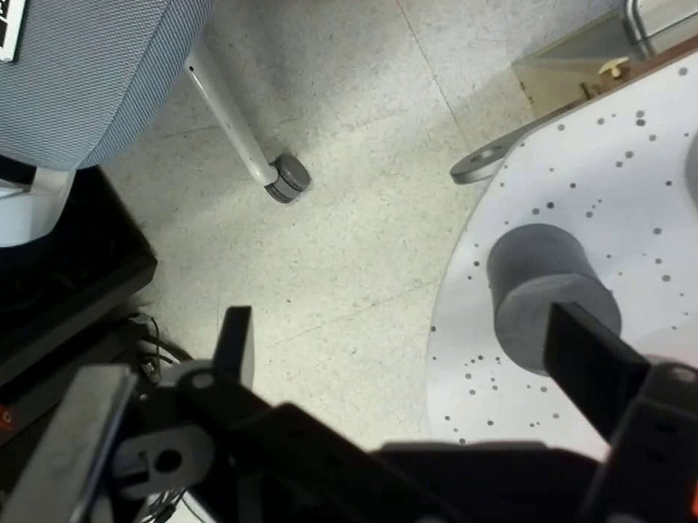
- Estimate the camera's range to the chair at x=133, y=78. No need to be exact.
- ~0.39 meters
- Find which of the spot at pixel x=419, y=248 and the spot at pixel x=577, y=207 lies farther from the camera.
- the spot at pixel x=419, y=248
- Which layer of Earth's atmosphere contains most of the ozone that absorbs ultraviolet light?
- the stratosphere
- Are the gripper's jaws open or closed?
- open
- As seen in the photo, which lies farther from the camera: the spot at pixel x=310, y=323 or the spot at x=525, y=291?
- the spot at pixel x=310, y=323
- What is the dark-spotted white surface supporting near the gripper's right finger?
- a grey cylinder
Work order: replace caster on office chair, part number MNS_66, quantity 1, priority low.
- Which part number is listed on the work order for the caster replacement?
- MNS_66
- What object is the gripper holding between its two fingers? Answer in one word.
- nothing
